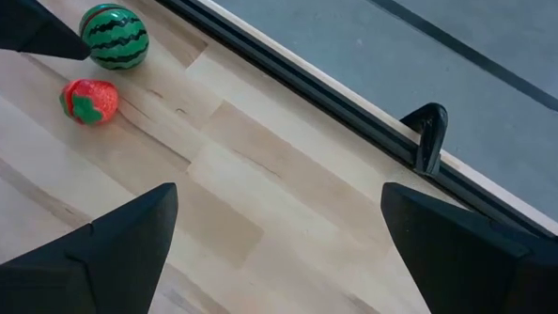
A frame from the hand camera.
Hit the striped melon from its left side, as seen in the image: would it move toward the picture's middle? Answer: yes
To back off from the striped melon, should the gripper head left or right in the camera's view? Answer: right
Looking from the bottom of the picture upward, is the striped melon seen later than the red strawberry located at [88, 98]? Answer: yes
